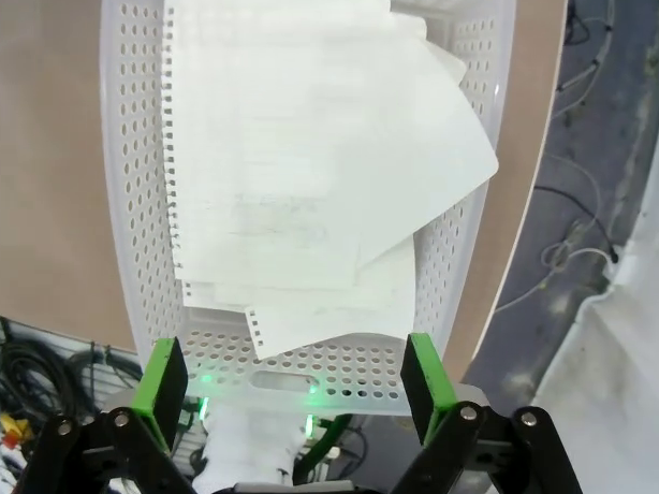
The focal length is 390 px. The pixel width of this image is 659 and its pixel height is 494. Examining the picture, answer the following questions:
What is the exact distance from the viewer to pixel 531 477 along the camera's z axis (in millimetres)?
71

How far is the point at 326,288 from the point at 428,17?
0.204 metres

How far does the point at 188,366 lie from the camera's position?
28.7 centimetres

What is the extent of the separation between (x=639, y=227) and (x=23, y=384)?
1.833 metres

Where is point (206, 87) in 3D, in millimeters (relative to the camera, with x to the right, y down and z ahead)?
(-79, -104, 231)

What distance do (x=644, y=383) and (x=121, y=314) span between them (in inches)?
52.53

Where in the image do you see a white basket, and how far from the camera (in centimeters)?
(132, 201), 21.8 centimeters

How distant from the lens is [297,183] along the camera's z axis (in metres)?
0.256

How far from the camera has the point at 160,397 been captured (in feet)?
0.342

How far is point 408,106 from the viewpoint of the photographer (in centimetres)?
21.0

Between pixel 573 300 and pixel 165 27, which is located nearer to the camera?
pixel 165 27

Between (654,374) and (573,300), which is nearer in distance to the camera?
(654,374)

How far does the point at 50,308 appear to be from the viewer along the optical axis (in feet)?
1.097

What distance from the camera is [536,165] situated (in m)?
0.258

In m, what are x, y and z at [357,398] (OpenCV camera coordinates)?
(0.021, 0.111, 0.271)

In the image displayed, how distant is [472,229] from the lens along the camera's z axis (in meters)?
0.202

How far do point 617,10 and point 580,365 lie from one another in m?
1.284

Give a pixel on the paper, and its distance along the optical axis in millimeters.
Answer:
(306, 146), 244 millimeters

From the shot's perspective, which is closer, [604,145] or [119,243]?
[119,243]
